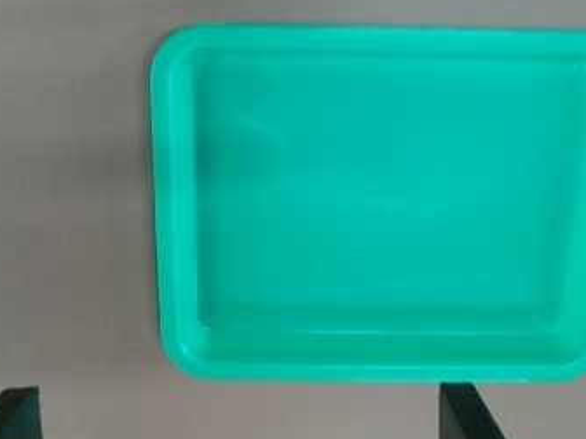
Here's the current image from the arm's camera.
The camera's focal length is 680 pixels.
Need depth of pixel (290,91) from the camera. Answer in centimeters. Round it.
46

Find the distance between pixel (260,260) and pixel (290,91). Answer in centimeters. Round it.
13

What's the depth to pixel (260,260)? Answer in centimeters. Round it.
51

Is pixel (344,401) less than 80 cm out from the lens?
yes

Need depth of pixel (107,124) from the camera. Answer in centimeters. Round it.
47

Depth order question: does pixel (414,349) come after pixel (536,37) going away from the camera?
yes

Taking depth into account, what's the distance between pixel (32,279) and pixel (107,124)? Answer in centimeters. Round it.
14

Distance of pixel (32,279) from the lens? Answer in centimeters. Round it.
52

